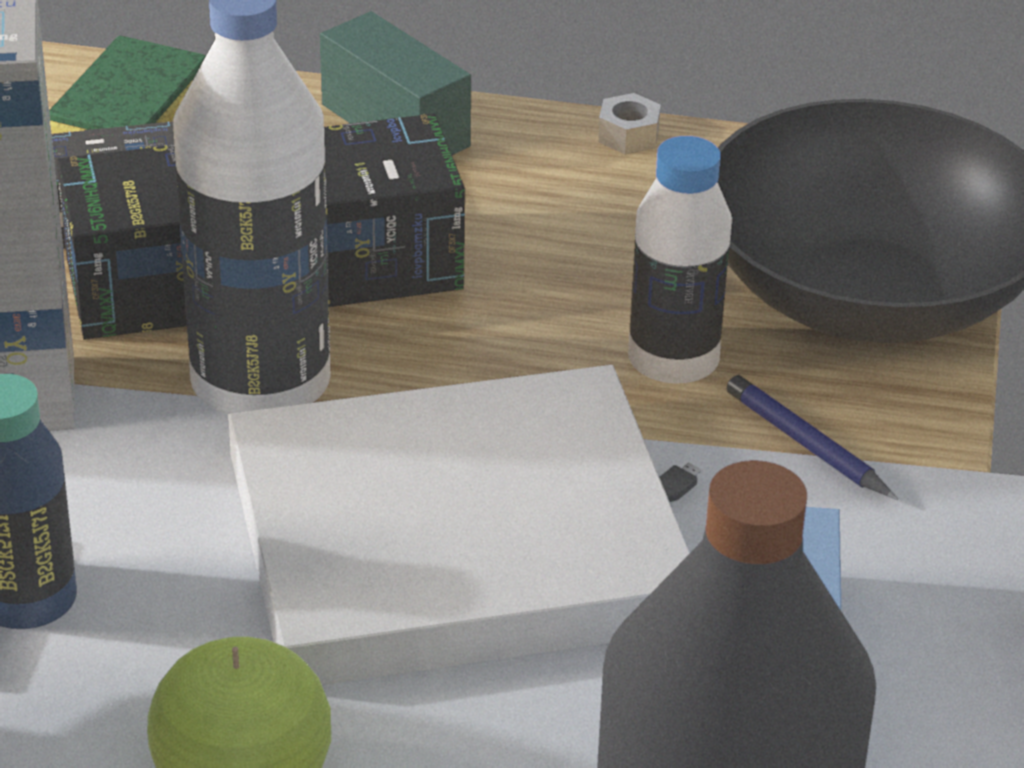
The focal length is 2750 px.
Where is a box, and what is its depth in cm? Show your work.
Location: (452, 521)
Edges: (253, 552), (664, 492)
Size in the image = √((664 − 253)² + (552 − 492)²) = 415 px
Real size ≈ 19.0 cm
Distance from the camera = focal length × real size ÷ size in the image = 2750 × 19.0 ÷ 415 = 125.9 cm
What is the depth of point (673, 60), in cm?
317.4
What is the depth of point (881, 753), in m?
1.176
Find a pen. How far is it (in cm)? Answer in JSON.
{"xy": [807, 435], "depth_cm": 132.5}
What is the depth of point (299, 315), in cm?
131.1
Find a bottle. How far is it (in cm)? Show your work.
Location: (680, 265)
Edges: (634, 256), (727, 262)
Size in the image = √((727 − 634)² + (262 − 256)²) = 93 px
Real size ≈ 4.5 cm
Distance from the camera = focal length × real size ÷ size in the image = 2750 × 4.5 ÷ 93 = 133.1 cm
